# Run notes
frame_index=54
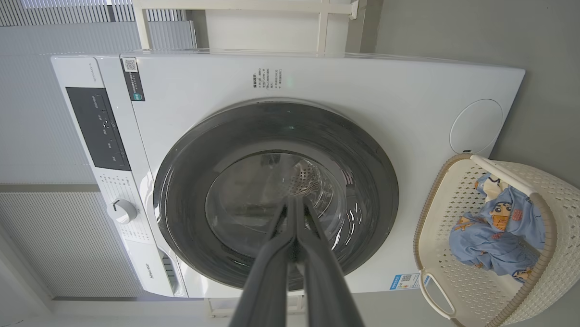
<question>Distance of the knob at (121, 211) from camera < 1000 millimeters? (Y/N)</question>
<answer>Y.</answer>
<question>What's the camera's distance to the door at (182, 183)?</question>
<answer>409 millimeters.</answer>
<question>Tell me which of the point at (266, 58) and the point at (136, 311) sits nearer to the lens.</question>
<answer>The point at (266, 58).</answer>
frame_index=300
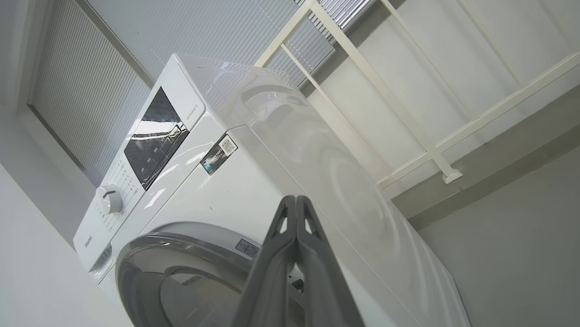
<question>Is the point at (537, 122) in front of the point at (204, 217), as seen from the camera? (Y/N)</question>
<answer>N.</answer>
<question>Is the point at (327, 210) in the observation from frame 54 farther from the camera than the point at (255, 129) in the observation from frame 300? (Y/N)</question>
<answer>Y.</answer>
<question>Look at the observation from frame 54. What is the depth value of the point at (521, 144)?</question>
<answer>419 millimeters.</answer>
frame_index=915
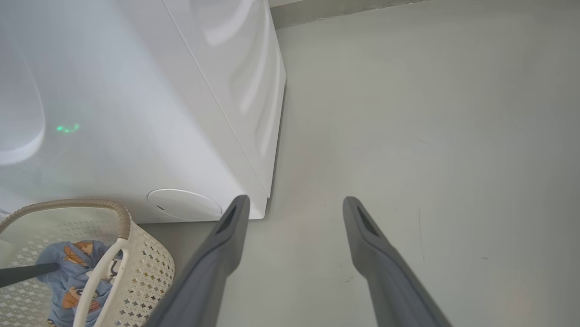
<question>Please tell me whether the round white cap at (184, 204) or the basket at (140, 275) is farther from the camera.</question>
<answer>The round white cap.</answer>
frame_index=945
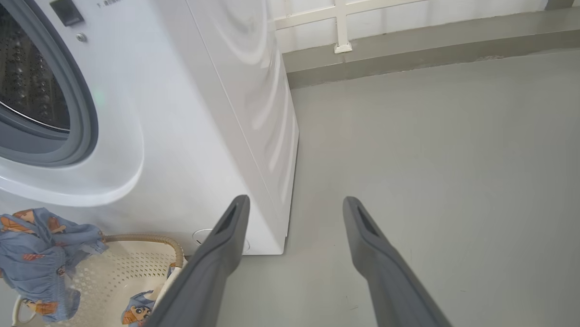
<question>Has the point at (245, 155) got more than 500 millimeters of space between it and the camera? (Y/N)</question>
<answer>N.</answer>
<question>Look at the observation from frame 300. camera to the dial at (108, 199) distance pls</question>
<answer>403 millimeters.</answer>
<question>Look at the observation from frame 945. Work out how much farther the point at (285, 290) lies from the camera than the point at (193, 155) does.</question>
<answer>144 millimeters.</answer>
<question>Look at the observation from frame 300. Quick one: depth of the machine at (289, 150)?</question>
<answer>394 millimeters.</answer>
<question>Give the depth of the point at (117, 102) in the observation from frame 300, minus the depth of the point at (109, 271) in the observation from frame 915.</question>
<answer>1582 millimeters.</answer>
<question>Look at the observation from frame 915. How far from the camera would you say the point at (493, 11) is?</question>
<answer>619 millimeters.</answer>
